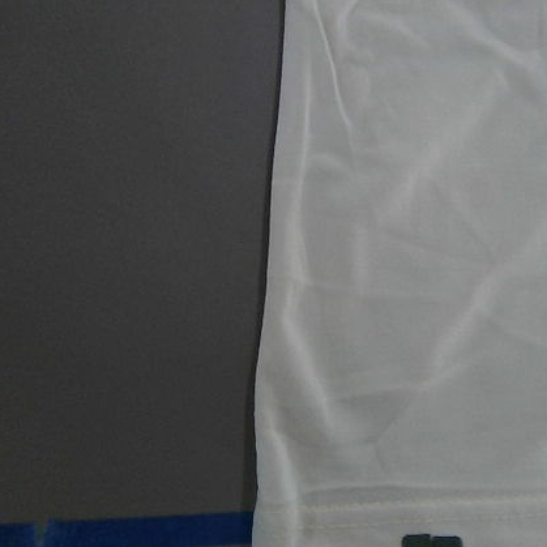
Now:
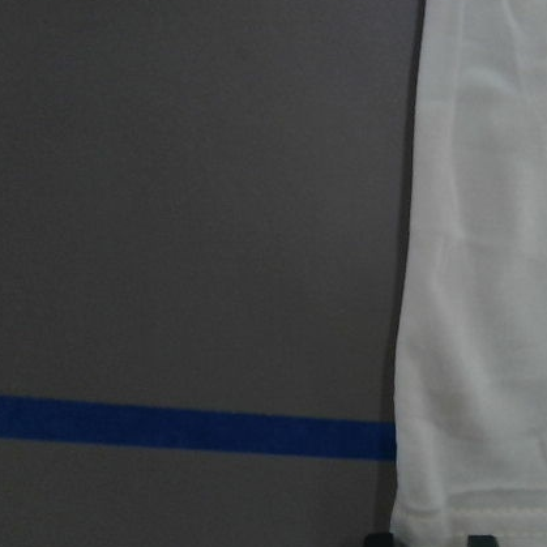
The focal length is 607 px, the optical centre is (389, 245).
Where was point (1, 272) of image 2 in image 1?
[62, 421]
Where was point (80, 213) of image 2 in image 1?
[122, 367]
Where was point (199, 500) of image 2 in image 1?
out of view
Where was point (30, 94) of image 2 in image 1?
[79, 278]
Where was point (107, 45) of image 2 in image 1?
[138, 235]
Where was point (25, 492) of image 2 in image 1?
out of view
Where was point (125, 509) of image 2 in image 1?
out of view
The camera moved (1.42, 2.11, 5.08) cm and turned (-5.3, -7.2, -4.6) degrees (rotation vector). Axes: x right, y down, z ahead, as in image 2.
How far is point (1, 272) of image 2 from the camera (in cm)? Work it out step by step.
Same point in image 1: (62, 421)
Lens distortion: small
Without the rotation = (62, 421) rotated by (5.3, 7.2, 4.6) degrees = (150, 332)
Shift in x = 150 − 1 = 149 px
Pixels from centre = 150 − 389 = -239 px
Depth = (focal length × move right − pixels from centre × move ahead) / shift = (607 × 1.42 − (-239) × 5.08) / 149 = (861.94 − (-1214.12)) / 149 = 2076.06 / 149 = 13.9 cm
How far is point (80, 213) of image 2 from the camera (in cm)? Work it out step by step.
Same point in image 1: (122, 367)
Lens distortion: small
Without the rotation = (122, 367) rotated by (5.3, 7.2, 4.6) degrees = (205, 288)
Shift in x = 205 − 80 = 125 px
Pixels from centre = 205 − 389 = -184 px
Depth = (focal length × move right − pixels from centre × move ahead) / shift = (607 × 1.42 − (-184) × 5.08) / 125 = (861.94 − (-934.72)) / 125 = 1796.66 / 125 = 14.4 cm
